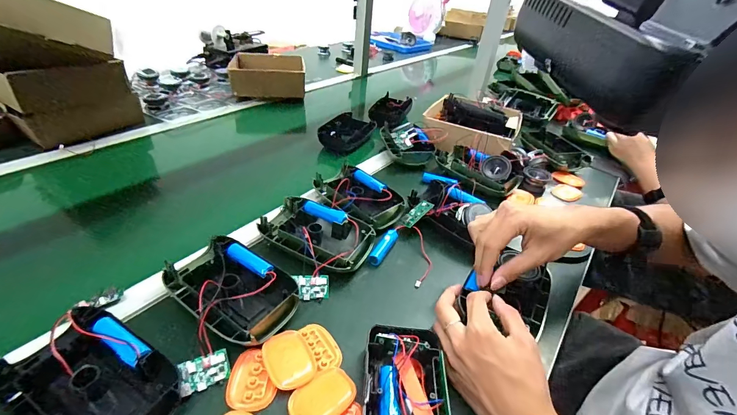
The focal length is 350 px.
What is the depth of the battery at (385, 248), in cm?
51.6
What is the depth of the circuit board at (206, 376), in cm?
34.4
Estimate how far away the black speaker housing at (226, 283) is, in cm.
41.0
